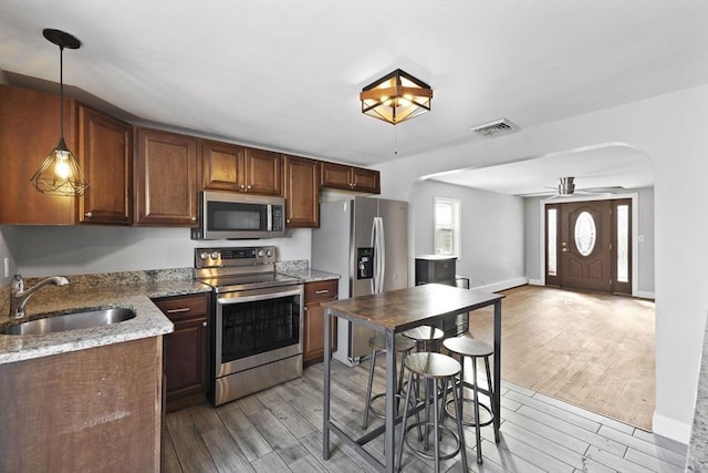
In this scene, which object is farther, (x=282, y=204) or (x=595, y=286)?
(x=595, y=286)

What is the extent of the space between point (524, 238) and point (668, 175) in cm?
650

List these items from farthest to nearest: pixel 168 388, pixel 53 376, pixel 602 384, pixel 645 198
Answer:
pixel 645 198 → pixel 602 384 → pixel 168 388 → pixel 53 376

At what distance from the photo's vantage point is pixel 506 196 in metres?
7.60

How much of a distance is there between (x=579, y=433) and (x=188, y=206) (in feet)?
11.5

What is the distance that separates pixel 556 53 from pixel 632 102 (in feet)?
3.61

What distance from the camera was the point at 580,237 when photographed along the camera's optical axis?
7508mm

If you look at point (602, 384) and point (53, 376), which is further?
point (602, 384)

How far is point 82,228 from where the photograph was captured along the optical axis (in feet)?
8.51

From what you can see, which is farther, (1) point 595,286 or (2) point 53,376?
(1) point 595,286

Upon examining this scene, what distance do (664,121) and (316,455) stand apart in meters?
3.24

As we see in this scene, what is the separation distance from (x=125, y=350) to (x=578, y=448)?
2.77 metres

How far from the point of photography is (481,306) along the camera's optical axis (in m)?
2.09

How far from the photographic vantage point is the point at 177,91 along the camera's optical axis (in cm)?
223

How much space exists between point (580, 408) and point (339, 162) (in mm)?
3545

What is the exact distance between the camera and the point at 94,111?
7.16ft

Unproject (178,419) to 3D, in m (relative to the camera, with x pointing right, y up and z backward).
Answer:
(-1.32, -1.37, -2.42)

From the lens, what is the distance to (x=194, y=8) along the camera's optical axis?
1.41 metres

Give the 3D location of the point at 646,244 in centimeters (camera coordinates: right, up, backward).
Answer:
(594, -16, -653)

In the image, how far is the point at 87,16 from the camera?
1.45m

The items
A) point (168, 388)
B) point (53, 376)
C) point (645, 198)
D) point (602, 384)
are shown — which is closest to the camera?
point (53, 376)

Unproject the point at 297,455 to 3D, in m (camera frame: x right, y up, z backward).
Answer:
(-0.36, -1.39, -2.04)

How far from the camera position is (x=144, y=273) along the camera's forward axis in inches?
113
